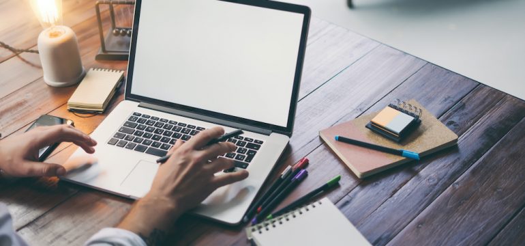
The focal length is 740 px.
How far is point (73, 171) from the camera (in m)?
1.248
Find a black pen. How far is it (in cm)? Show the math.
Position in the image: (209, 143)
Edges: (157, 161), (242, 130)
Size in the image = √((242 - 157)² + (161 - 130)²) = 90 px
Actual size ≈ 15.4 cm
Distance from the camera = focal length · actual size / size in the image = 740 · 15.4 / 90 = 126.6 cm
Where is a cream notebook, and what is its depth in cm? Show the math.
Position in the image: (95, 90)
Edges: (68, 108), (120, 70)
Size in the image = √((120 - 68)² + (108 - 70)²) = 64 px
Actual size ≈ 12.4 cm
Distance from the camera = focal length · actual size / size in the image = 740 · 12.4 / 64 = 143.4 cm
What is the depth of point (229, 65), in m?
1.305
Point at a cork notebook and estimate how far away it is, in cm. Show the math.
Position in the image: (380, 160)
Edges: (331, 149), (457, 135)
Size in the image = √((457 - 331)² + (149 - 135)²) = 127 px
Actual size ≈ 21.9 cm
Distance from the camera = focal length · actual size / size in the image = 740 · 21.9 / 127 = 127.6 cm
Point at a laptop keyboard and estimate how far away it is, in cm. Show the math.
Position in the image: (168, 135)
Edges: (118, 130), (256, 150)
Size in the image = √((256 - 118)² + (150 - 130)²) = 139 px
Actual size ≈ 24.6 cm
Distance from the camera = focal length · actual size / size in the image = 740 · 24.6 / 139 = 131.0 cm
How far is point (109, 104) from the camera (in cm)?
141.4
